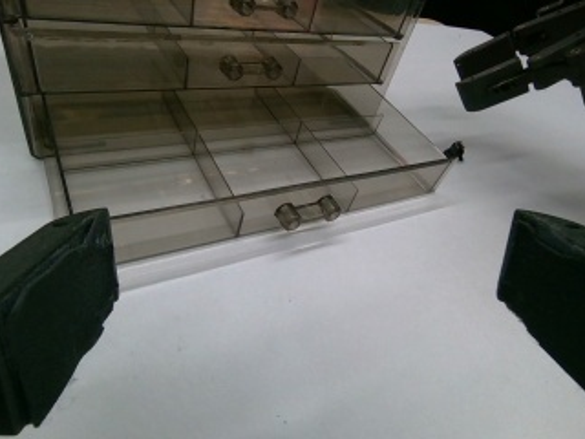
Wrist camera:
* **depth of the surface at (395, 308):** 0.191 meters
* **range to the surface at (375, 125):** 0.301 meters
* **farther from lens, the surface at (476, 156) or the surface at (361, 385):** the surface at (476, 156)
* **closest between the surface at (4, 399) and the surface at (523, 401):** the surface at (4, 399)
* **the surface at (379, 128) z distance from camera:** 0.299 meters
